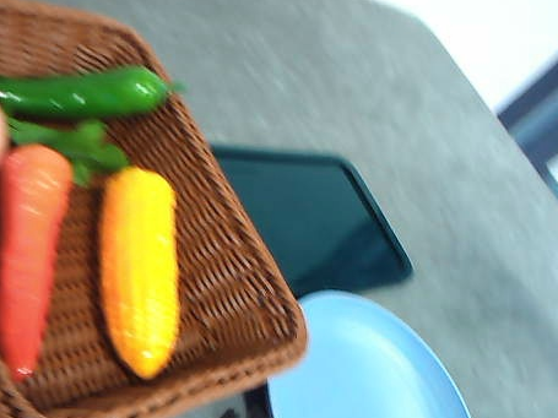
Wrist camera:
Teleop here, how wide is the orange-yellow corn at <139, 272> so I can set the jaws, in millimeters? 46 mm
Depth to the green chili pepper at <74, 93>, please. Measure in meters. 0.379 m
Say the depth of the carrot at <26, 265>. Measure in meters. 0.295 m
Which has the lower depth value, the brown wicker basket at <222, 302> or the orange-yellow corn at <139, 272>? The orange-yellow corn
